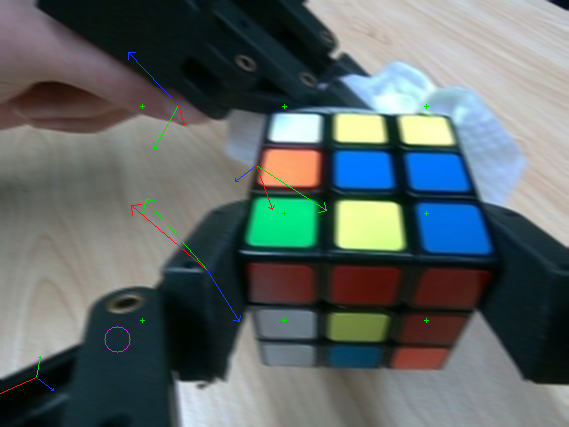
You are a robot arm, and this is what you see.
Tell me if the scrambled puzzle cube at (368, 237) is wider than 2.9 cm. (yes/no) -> Yes.
